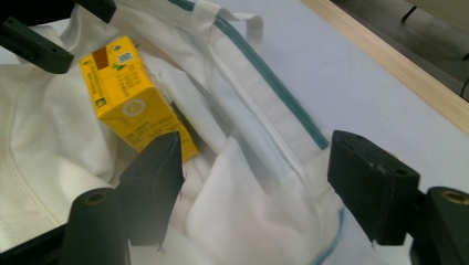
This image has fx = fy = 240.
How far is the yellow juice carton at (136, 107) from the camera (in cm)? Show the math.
Real span ~ 3.8 cm
Endpoints: (109, 125), (159, 93)
Span in the image = sqrt((159 - 109)**2 + (125 - 93)**2) = 59 px
Distance = focal length * real span / span in the image = 240 * 3.8 / 59 = 15.5 cm
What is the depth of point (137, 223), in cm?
6.7
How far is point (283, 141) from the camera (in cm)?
18.0
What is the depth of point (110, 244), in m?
0.049
